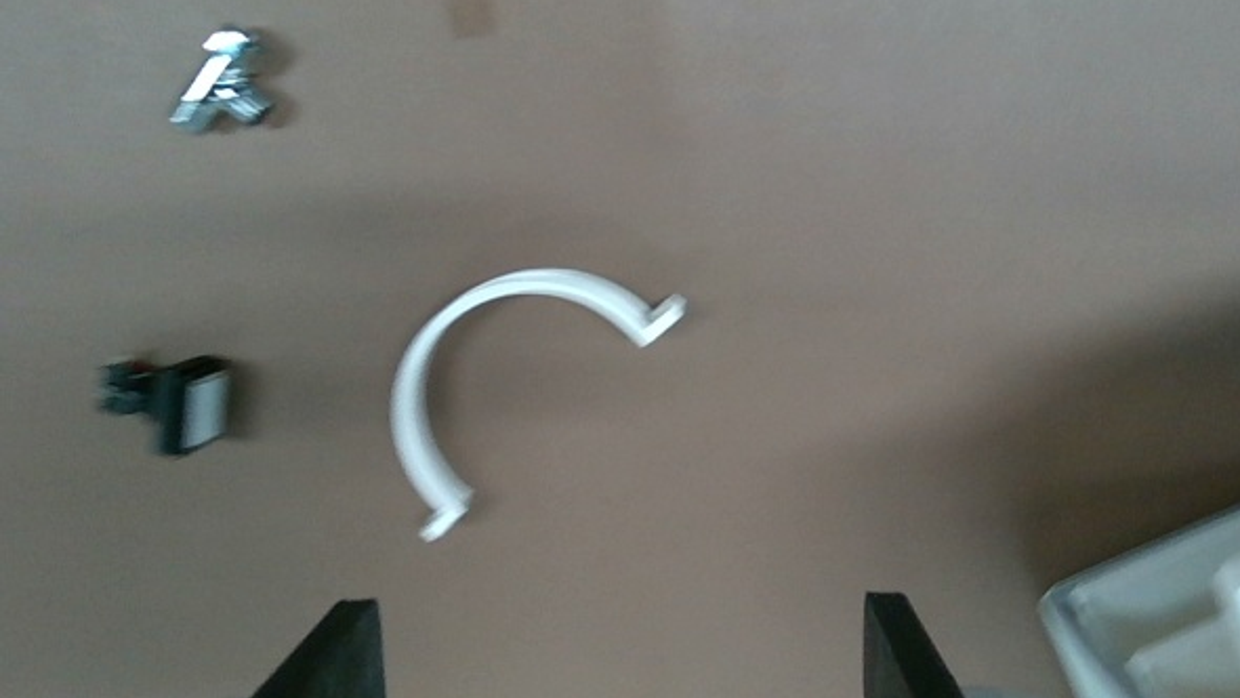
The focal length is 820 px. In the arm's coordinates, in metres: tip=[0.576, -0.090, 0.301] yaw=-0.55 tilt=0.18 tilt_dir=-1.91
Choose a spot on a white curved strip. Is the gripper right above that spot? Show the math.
White curved strip: pixel (600, 295)
Spot straight below the gripper: (639, 272)
Offset right in the image ≈ -0.022 m
Offset up in the image ≈ -0.010 m
Image right, in the arm's axes = (cos(yaw), sin(yaw)) = (cos(-0.55), sin(-0.55)) = (0.853, -0.523)
Image up, in the arm's axes = (-sin(yaw), cos(yaw)) = (0.523, 0.853)
Move = offset right * image right + offset up * image up = -0.022 * (0.853, -0.523) + (-0.010) * (0.523, 0.853) = (-0.024, 0.003) m
Target = tip + move = (0.576, -0.090) + (-0.024, 0.003) = (0.552, -0.087) m
Distance to move = sqrt((-0.024)^2 + 0.003^2) = 0.024 m
Lined up (within 0.02 m)? 0.024 >= 0.02, so no
